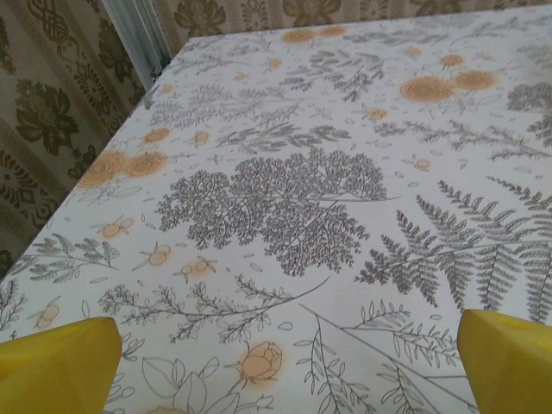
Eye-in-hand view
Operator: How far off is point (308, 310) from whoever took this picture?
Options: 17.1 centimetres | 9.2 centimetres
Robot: 17.1 centimetres
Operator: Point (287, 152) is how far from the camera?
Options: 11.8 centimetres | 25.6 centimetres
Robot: 25.6 centimetres
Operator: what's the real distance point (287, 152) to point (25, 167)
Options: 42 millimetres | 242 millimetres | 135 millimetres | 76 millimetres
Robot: 242 millimetres
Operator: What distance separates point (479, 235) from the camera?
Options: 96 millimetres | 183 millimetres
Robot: 183 millimetres
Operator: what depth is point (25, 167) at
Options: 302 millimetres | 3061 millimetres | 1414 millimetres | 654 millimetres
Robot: 302 millimetres
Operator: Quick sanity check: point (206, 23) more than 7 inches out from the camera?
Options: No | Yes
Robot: Yes
